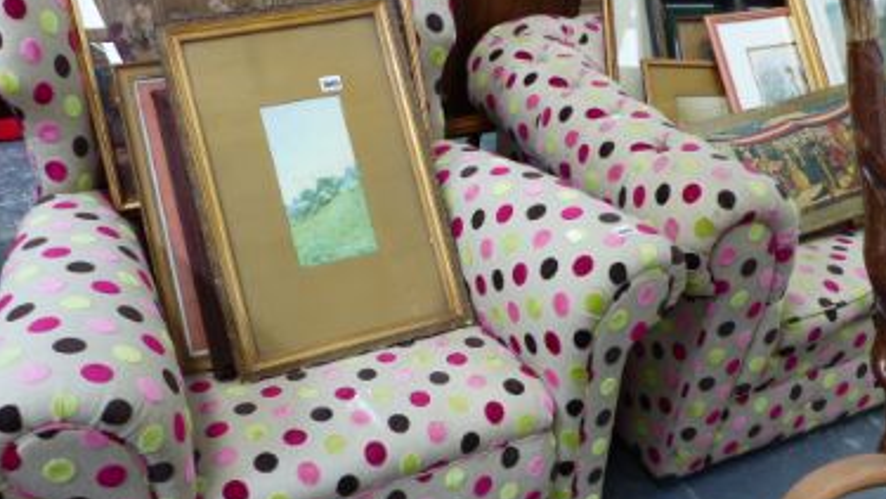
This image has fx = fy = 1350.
1. width check, the small framed photograph located at (313, 183) vs 20 cm: is it wider
(Y/N)
Y
2. Roughly how far is the seat cushion located at (365, 464) from the small framed photograph located at (313, 183) in the actual scene, in centimeters?
Somewhere around 50 cm.
3. The small framed photograph located at (313, 183) — how long is it, in centimeters?
Best guess, 54 cm.
